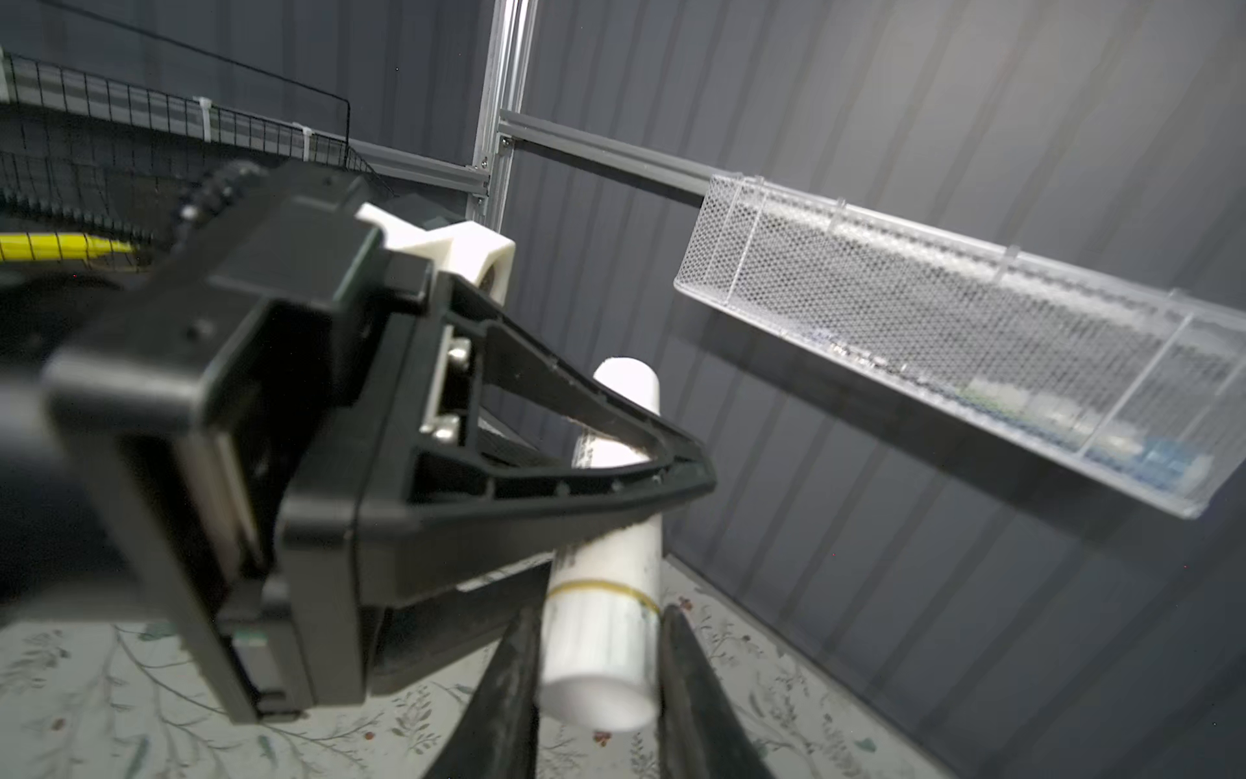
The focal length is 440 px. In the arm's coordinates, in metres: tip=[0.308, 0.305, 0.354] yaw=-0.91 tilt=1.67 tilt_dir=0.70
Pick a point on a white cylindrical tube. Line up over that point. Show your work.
White cylindrical tube: at (603, 615)
Spot straight below the gripper: (595, 629)
Offset right in the image ≈ -0.002 m
Offset up in the image ≈ -0.009 m, after correcting for the viewing angle (in raw pixels, the point is above the landing spot)
Image right, in the arm's axes = (cos(yaw), sin(yaw)) = (cos(-0.91), sin(-0.91)) = (0.614, -0.790)
Image up, in the arm's axes = (-sin(yaw), cos(yaw)) = (0.790, 0.614)
Move = offset right × image right + offset up × image up = -0.002 × (0.614, -0.790) + (-0.009) × (0.790, 0.614) = (-0.008, -0.004) m
New position = tip + move = (0.308, 0.305) + (-0.008, -0.004) = (0.300, 0.301) m
Length of the move = √((-0.008)² + (-0.004)²) = 0.009 m
Lined up before the move (within 0.02 m)? 0.009 < 0.02, so yes
